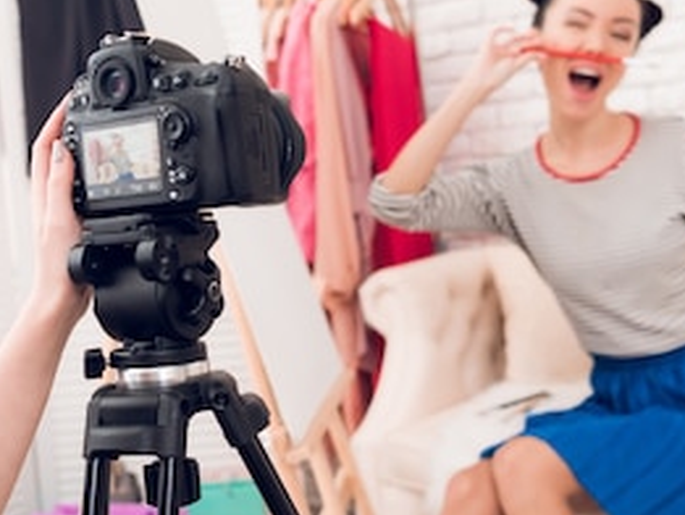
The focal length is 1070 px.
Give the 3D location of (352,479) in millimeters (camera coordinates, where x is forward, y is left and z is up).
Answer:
(2038, -17, -417)

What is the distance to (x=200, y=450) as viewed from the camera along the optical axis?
8.06 feet

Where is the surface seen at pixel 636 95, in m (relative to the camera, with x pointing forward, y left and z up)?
(2.84, -0.75, 0.42)

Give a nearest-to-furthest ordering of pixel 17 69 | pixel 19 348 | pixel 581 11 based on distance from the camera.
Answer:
pixel 19 348
pixel 581 11
pixel 17 69

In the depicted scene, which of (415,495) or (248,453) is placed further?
(415,495)

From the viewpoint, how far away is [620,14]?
196 centimetres

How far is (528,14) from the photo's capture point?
2961 mm

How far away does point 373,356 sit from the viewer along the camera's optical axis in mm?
2866

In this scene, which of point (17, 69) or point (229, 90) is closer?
point (229, 90)

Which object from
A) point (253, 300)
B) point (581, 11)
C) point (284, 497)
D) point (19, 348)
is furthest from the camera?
point (581, 11)

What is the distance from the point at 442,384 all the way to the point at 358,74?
34.7 inches

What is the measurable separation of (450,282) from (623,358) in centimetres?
62

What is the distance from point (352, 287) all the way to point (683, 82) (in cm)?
99

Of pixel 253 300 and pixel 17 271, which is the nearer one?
pixel 253 300

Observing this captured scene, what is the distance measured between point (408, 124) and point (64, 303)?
206cm

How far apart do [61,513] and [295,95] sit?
118 centimetres

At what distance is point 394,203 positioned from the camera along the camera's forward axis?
1.97 m

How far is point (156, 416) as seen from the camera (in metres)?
0.96

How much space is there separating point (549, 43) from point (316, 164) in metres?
0.84

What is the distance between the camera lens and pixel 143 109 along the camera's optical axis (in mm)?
929

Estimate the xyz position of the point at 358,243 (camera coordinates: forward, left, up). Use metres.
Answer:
(2.73, -0.04, 0.04)

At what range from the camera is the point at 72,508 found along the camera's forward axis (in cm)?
207

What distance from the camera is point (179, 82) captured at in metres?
0.95
